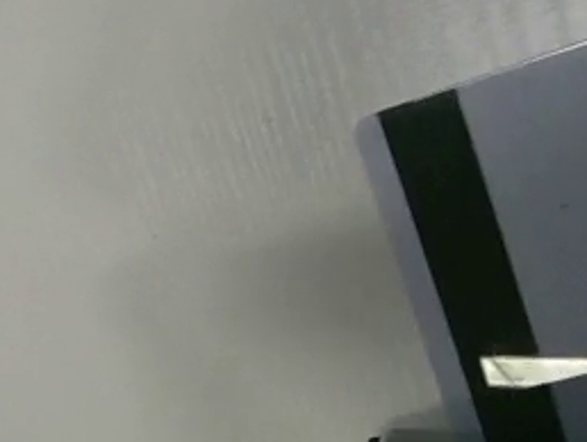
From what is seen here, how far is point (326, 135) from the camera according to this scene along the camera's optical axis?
13.3 cm

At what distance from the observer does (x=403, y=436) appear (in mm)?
142

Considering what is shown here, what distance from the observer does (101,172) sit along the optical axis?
176mm

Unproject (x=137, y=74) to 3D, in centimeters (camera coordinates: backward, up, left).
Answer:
(-15.8, 2.5, 2.7)

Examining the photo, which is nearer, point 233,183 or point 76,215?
point 233,183

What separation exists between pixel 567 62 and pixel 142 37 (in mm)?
74

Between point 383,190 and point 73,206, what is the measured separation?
0.274 ft

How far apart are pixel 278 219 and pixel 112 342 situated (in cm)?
6.9

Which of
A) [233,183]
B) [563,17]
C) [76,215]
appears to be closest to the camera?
[563,17]

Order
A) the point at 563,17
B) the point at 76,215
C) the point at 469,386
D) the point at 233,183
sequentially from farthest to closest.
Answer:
1. the point at 76,215
2. the point at 233,183
3. the point at 469,386
4. the point at 563,17

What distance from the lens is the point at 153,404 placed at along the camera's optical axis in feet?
0.636

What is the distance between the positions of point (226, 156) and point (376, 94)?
0.109 feet

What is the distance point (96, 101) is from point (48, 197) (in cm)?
3.4

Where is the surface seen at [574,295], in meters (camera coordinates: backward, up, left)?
(-0.114, -0.009, -0.033)

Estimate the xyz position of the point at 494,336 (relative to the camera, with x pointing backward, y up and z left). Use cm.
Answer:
(-12.4, -1.6, -2.6)

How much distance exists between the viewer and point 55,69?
0.575 ft

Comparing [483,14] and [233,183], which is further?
[233,183]

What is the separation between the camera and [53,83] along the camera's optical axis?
0.580 feet

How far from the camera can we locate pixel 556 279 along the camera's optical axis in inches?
4.53

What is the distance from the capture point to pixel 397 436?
0.143 metres

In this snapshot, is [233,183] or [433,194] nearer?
[433,194]

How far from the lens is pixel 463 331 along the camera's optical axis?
5.02 inches

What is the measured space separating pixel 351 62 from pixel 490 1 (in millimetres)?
22
